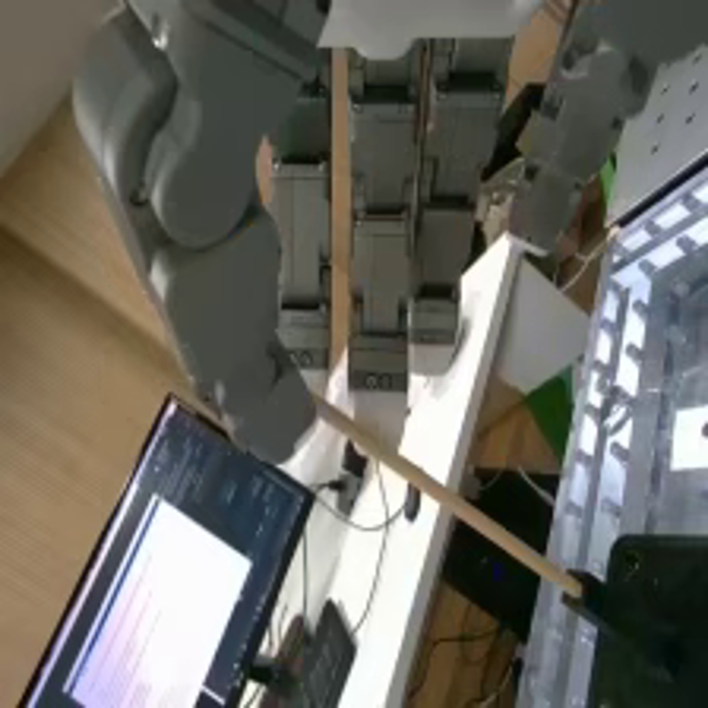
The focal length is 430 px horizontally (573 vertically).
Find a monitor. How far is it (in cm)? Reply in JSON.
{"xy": [172, 602], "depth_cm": 77.9}
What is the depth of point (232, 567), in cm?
80.0
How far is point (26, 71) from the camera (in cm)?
221.7
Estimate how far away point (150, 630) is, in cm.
76.7
